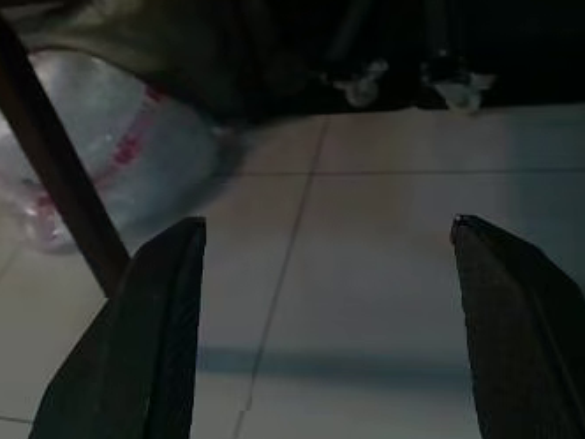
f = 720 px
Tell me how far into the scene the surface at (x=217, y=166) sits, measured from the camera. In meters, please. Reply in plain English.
The camera is 1.40m from the surface at (x=217, y=166).
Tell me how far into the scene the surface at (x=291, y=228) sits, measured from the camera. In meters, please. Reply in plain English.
The camera is 1.27m from the surface at (x=291, y=228).
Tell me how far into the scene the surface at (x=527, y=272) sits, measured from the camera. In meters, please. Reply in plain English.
The camera is 0.09m from the surface at (x=527, y=272).
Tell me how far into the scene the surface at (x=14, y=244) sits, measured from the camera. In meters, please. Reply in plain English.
The camera is 1.40m from the surface at (x=14, y=244).
